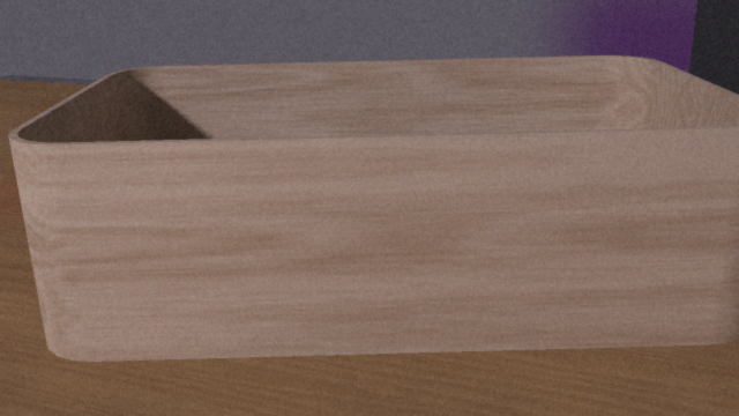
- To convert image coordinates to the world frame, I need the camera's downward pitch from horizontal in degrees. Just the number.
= 20
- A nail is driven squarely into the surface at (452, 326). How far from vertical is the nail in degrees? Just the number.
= 90
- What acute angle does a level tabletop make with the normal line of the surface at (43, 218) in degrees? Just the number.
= 0
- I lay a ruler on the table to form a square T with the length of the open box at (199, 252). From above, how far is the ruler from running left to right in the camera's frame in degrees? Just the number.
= 89
